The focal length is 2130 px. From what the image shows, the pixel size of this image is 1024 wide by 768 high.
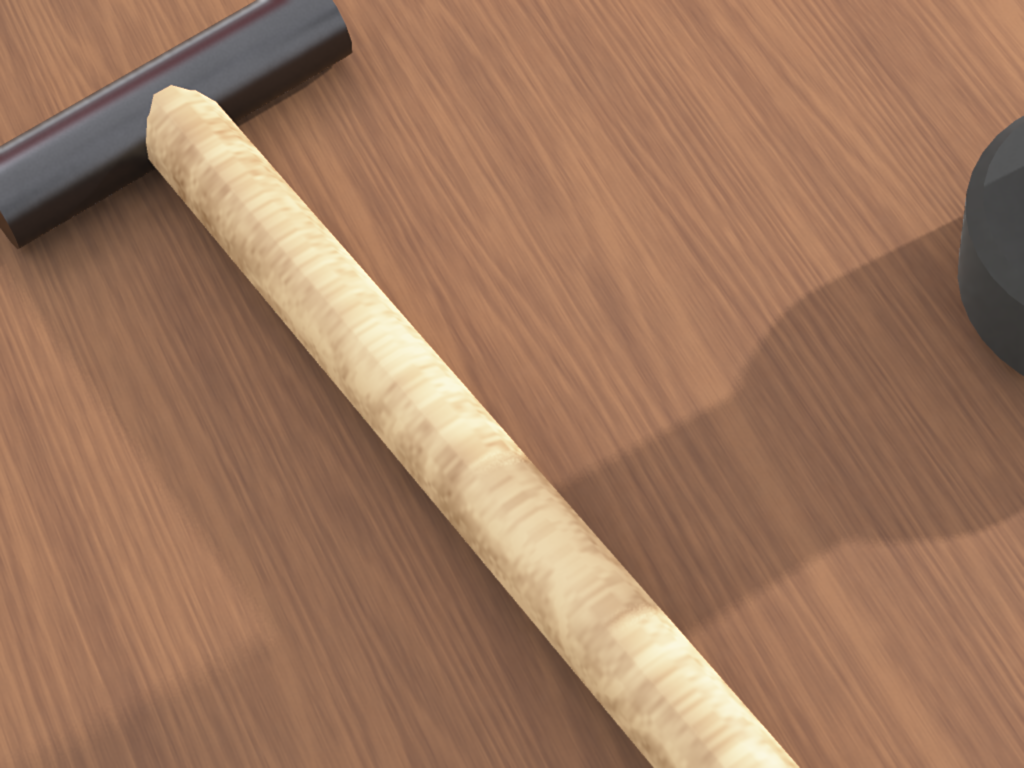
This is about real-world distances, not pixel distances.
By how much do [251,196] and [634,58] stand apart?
0.122m

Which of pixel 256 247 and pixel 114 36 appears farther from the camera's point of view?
pixel 114 36

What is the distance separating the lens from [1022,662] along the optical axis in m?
0.494

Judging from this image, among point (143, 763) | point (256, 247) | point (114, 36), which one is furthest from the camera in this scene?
point (114, 36)

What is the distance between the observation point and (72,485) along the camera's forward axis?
54.8cm

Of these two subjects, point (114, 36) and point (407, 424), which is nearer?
point (407, 424)

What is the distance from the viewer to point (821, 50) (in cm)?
60.5

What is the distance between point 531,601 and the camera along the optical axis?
49.4 cm

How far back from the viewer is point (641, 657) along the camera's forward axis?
1.561 feet

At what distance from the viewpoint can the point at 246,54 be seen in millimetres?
593

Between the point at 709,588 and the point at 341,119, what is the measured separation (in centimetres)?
18.4

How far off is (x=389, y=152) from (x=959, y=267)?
0.162 meters

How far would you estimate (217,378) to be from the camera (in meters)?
0.562

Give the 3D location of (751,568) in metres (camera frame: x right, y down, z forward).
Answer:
(0.058, 0.045, 0.514)

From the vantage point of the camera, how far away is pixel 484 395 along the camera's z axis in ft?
1.806

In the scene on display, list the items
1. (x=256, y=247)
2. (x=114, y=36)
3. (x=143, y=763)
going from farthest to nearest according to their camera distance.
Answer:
(x=114, y=36)
(x=256, y=247)
(x=143, y=763)

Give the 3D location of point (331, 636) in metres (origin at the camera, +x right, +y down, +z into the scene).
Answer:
(-0.044, 0.061, 0.516)

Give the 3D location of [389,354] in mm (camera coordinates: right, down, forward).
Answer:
(-30, -7, 529)

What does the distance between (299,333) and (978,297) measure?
0.172 meters

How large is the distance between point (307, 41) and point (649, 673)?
22.2 cm

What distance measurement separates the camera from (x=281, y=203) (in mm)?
561

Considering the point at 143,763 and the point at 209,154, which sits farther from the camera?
the point at 209,154

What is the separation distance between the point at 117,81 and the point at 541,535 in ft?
0.630
